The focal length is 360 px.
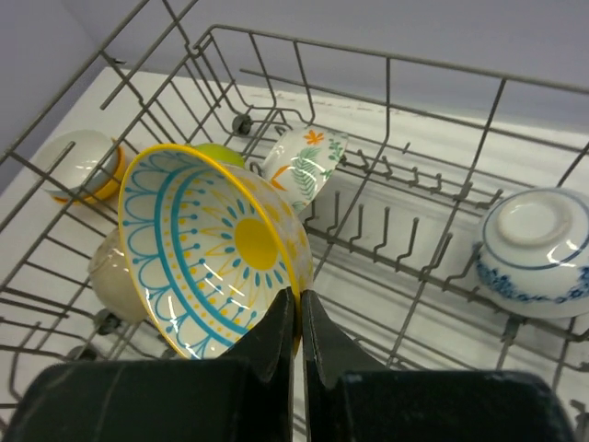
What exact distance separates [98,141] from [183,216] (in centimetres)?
41.2

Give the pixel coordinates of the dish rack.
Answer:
[386,65]

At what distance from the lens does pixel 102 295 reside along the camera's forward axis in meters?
0.369

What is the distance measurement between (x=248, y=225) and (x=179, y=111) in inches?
18.98

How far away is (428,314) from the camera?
0.362 m

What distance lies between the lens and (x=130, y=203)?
0.620 ft

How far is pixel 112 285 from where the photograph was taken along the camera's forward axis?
360mm

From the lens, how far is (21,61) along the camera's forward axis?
0.626 metres

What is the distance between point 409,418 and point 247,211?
6.65 inches

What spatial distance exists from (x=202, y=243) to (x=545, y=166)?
39.5 centimetres

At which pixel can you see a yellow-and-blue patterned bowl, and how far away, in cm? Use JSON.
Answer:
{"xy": [213, 267], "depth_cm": 21.3}

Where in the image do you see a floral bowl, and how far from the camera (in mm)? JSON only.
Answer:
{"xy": [305, 166], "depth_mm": 347}

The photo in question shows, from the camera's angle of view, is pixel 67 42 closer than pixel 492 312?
No

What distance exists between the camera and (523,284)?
270 mm

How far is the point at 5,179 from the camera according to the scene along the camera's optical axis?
0.628 meters

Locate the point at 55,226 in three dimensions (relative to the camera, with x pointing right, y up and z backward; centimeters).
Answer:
(-37.5, 0.0, -54.5)

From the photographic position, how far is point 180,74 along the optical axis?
2.111 feet

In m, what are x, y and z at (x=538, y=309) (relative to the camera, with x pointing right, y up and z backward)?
(0.183, -0.064, -0.277)

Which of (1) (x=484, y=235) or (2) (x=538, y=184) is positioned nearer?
(1) (x=484, y=235)
